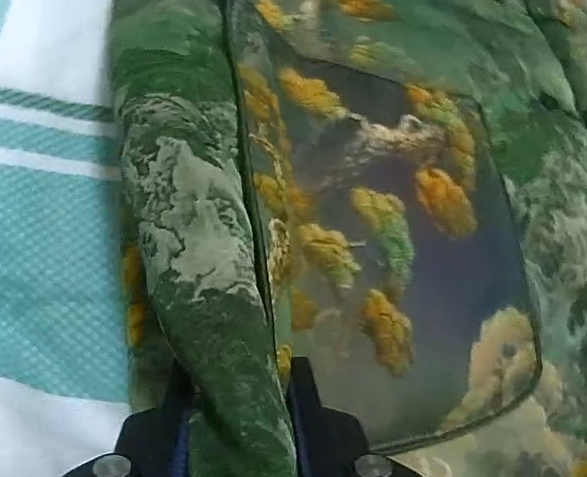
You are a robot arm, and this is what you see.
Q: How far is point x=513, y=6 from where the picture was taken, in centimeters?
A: It's 27.8 cm away.
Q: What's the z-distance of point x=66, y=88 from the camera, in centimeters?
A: Depth: 14.5 cm.
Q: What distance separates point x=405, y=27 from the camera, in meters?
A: 0.206 m from the camera.
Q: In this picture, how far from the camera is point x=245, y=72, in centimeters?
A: It's 14.3 cm away.
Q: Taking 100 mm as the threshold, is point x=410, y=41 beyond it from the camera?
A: yes
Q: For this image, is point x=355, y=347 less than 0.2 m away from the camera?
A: yes
